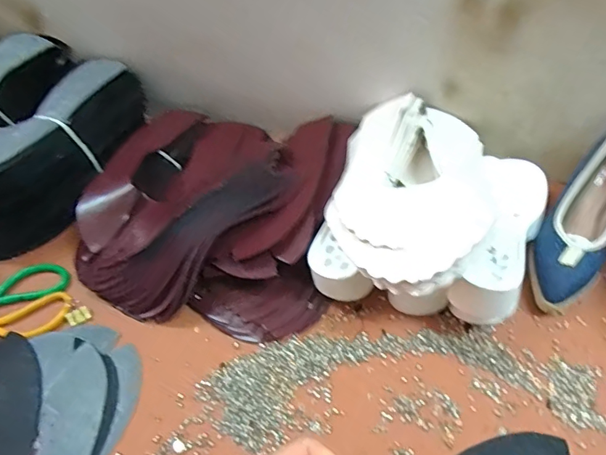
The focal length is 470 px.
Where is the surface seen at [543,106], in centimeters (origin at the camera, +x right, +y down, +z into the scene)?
(30.4, -15.3, 58.7)

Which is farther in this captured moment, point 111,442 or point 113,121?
point 113,121

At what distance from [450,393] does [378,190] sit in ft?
0.78

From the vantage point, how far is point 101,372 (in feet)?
1.75

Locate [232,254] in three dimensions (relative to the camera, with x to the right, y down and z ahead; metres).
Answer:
(-0.081, 0.031, 0.542)

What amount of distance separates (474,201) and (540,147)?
0.709 ft

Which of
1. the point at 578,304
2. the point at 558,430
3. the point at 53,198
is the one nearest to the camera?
the point at 558,430

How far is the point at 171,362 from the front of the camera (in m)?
0.54

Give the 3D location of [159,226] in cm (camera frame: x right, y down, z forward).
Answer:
(-17.0, -0.1, 56.3)

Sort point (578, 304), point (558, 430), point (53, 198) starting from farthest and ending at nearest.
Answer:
point (53, 198) → point (578, 304) → point (558, 430)

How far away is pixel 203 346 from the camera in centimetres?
55.1

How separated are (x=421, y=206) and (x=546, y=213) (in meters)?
0.20

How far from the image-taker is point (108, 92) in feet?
2.14

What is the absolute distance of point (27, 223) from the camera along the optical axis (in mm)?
622

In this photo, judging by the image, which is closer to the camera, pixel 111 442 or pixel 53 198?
pixel 111 442

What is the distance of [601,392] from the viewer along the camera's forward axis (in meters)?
0.49

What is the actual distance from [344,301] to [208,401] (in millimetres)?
190

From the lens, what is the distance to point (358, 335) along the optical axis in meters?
0.55

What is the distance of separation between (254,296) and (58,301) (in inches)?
9.66

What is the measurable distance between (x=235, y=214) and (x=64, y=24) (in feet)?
1.47

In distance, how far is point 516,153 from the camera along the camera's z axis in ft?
2.10

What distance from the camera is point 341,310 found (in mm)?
567

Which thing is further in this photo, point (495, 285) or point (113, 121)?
point (113, 121)
